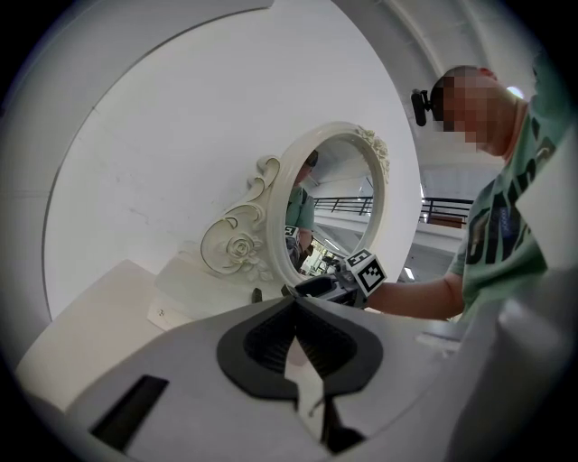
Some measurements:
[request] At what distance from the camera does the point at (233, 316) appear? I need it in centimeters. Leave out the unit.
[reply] 6.8
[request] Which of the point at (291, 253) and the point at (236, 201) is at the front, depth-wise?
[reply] point at (236, 201)
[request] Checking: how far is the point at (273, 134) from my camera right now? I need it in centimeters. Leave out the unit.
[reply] 33.2
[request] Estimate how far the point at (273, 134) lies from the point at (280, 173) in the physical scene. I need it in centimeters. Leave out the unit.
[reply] 12.7
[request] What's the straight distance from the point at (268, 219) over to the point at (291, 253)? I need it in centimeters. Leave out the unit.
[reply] 13.9
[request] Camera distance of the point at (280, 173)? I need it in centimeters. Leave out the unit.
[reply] 32.2
